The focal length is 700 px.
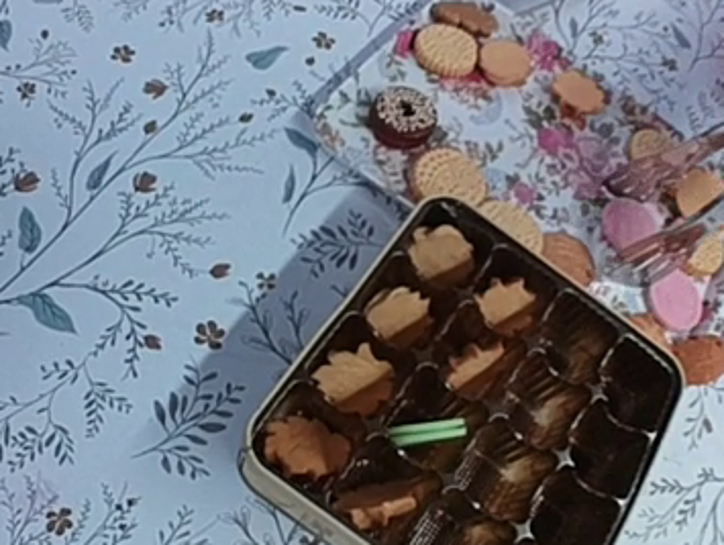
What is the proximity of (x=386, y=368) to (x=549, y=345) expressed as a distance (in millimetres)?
110

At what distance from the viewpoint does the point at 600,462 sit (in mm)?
364

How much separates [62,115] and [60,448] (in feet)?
0.70

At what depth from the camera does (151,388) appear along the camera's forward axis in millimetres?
350

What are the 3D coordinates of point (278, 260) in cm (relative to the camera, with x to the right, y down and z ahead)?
(-4.8, -0.7, 39.8)

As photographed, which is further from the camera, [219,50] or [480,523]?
[219,50]

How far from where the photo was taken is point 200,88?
44.1 centimetres

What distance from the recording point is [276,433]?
0.33 meters

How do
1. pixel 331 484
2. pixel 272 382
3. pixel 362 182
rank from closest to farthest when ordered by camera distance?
1. pixel 331 484
2. pixel 272 382
3. pixel 362 182

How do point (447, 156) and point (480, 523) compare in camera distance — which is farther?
point (447, 156)

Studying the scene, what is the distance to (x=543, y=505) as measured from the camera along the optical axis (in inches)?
14.13

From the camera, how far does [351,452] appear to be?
12.49 inches

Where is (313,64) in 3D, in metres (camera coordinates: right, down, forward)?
(-0.033, -0.145, 0.469)

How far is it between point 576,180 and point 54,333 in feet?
1.15

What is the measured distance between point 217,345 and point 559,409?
0.19m

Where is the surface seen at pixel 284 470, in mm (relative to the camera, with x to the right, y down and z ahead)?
(-36, 92, 315)

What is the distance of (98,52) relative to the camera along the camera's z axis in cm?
43.8

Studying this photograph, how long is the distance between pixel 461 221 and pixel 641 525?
0.687 ft

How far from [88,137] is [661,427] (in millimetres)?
376

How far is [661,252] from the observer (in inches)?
16.99

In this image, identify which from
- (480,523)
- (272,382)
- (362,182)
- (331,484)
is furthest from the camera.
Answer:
(362,182)

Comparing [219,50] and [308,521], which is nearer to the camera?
[308,521]

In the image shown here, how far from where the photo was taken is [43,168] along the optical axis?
39.1 centimetres
